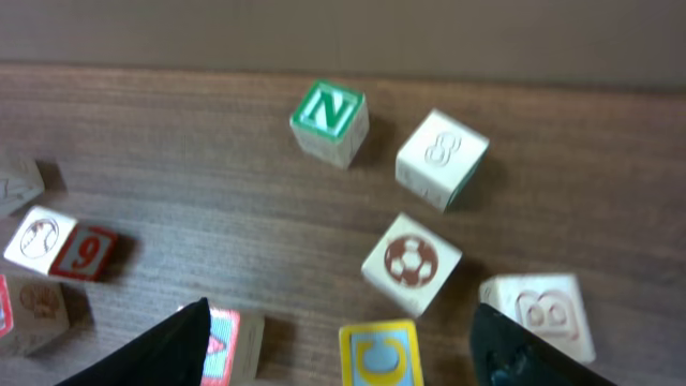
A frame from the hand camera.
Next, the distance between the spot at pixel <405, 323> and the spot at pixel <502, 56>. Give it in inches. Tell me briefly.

Approximately 5.9 inches.

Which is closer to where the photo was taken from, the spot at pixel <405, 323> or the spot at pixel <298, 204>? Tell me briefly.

The spot at pixel <405, 323>, I think.

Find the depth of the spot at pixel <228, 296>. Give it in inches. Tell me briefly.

Close to 7.0 inches.

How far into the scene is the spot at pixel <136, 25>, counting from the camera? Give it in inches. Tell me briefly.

Close to 8.3 inches.

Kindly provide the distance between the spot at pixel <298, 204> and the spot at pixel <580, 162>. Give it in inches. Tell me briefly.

I'd say 5.9 inches.

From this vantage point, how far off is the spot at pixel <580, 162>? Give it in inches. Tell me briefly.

Close to 7.0 inches.

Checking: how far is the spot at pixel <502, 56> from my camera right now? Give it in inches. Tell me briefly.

7.3 inches.

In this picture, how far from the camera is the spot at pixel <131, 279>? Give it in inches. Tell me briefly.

I'd say 7.4 inches.

